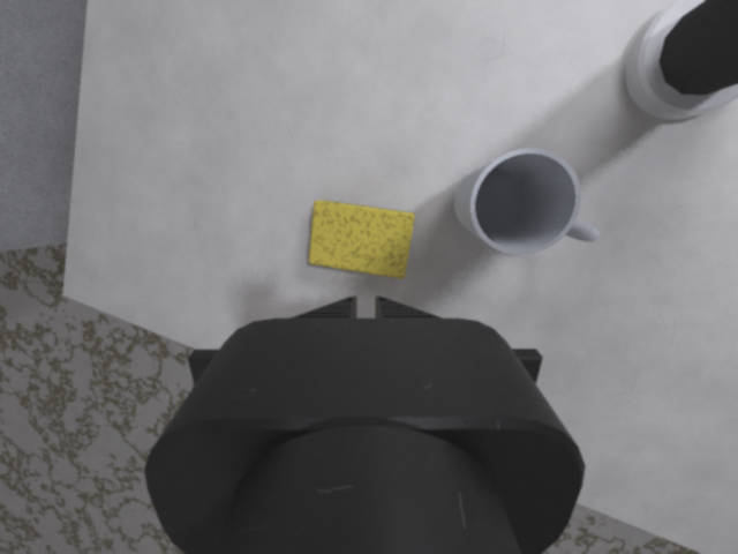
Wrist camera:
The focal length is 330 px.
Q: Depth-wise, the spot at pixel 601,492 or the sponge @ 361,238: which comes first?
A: the sponge @ 361,238
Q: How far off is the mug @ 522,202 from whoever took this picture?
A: 31.2 cm
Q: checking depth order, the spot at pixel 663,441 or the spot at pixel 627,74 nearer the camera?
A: the spot at pixel 627,74
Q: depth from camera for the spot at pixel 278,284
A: 37.5 cm
